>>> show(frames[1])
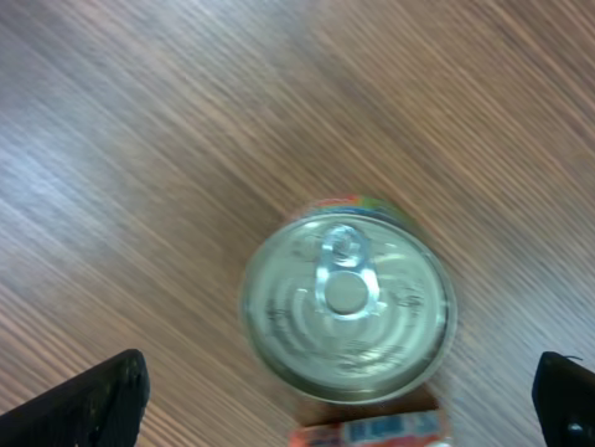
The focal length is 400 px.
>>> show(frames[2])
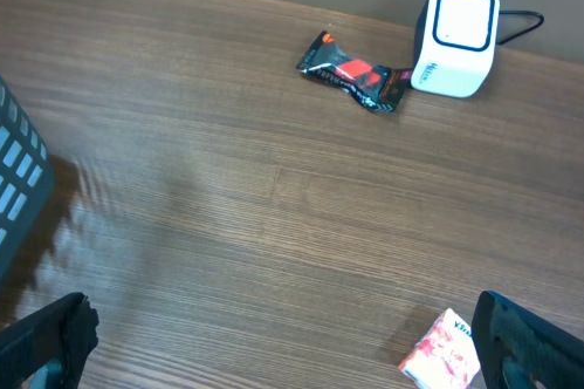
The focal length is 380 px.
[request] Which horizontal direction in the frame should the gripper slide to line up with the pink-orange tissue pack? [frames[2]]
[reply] Right
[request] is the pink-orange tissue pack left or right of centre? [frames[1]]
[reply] Right
